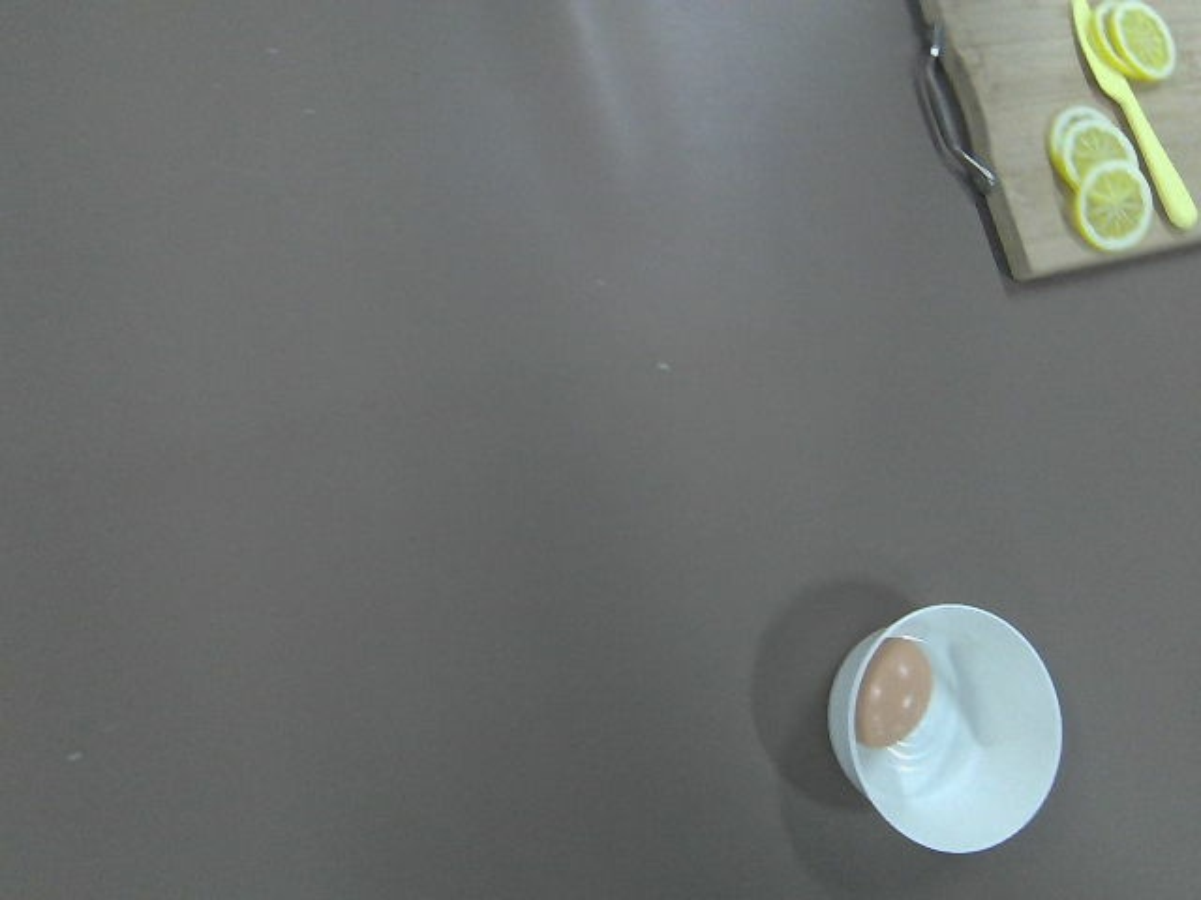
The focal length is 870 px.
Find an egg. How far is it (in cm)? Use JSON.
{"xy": [897, 675], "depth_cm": 43.7}
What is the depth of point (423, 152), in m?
0.47
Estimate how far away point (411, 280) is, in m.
0.45
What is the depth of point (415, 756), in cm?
41.0
